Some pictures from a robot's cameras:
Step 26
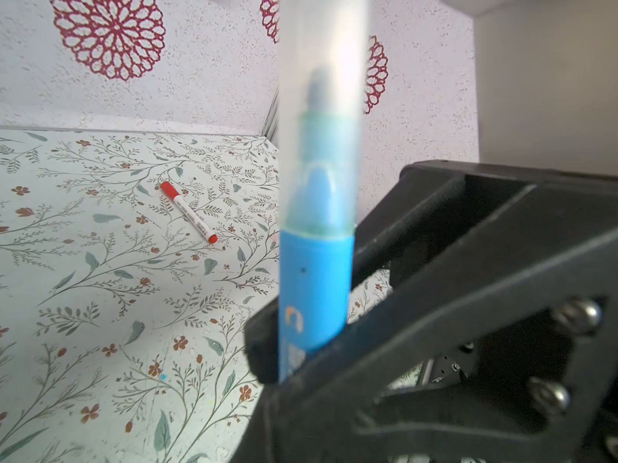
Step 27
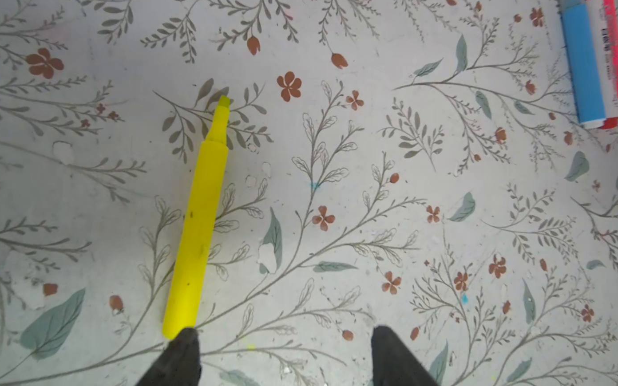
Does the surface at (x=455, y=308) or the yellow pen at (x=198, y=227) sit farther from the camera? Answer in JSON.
{"value": "surface at (x=455, y=308)"}
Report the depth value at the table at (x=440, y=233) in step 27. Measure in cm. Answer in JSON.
{"value_cm": 21.9}
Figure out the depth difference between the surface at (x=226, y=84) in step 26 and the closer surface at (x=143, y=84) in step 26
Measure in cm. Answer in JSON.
{"value_cm": 13.7}
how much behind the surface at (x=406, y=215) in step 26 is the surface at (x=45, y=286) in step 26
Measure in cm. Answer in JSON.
{"value_cm": 20.9}
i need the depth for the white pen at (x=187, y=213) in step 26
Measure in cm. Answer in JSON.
{"value_cm": 44.9}
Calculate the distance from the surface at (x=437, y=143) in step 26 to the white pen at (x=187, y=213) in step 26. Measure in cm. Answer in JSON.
{"value_cm": 57.7}
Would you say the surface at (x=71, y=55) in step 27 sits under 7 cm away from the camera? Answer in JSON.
{"value": false}
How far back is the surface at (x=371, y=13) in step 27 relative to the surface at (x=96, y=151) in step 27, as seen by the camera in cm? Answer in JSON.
{"value_cm": 5.8}
